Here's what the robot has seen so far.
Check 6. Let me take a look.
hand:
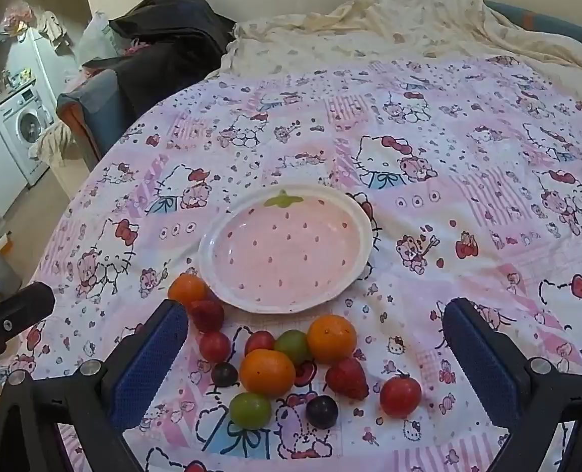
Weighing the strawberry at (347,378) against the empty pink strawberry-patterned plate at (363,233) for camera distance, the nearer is the strawberry.
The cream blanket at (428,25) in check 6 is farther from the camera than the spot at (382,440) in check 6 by 832 millimetres.
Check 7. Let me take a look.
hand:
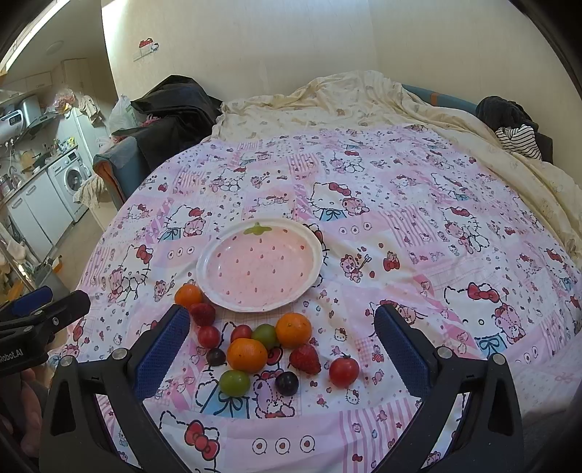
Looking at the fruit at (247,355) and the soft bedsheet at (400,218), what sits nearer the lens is the fruit.
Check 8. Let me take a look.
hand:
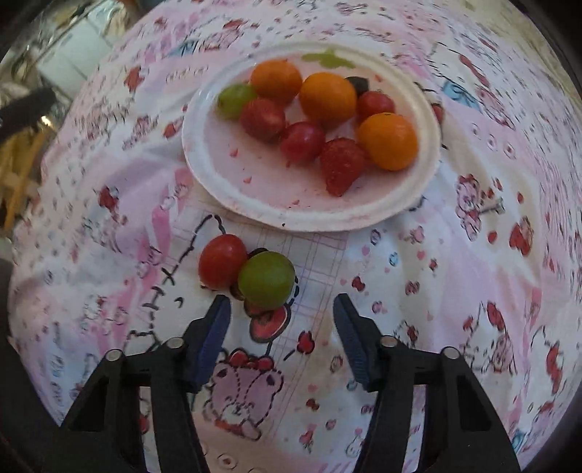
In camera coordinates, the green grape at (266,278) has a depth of 118 millimetres.
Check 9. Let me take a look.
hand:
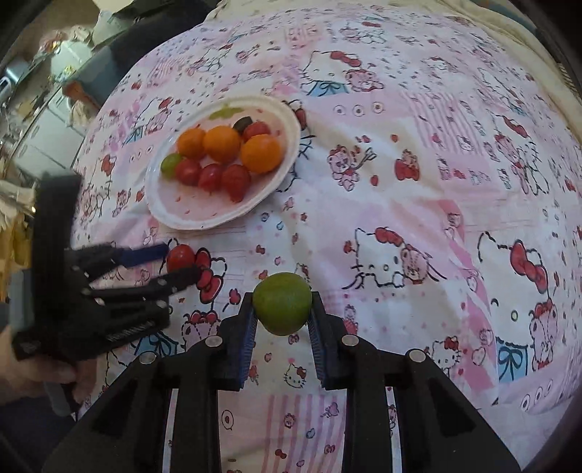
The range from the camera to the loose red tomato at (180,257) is 200 millimetres.
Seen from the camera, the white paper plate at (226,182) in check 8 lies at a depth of 141 millimetres.
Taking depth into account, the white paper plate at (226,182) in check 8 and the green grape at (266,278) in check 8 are 70 millimetres apart.
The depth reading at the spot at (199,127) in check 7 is 1078 millimetres.
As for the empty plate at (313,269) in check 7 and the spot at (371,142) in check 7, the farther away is the spot at (371,142) in check 7.
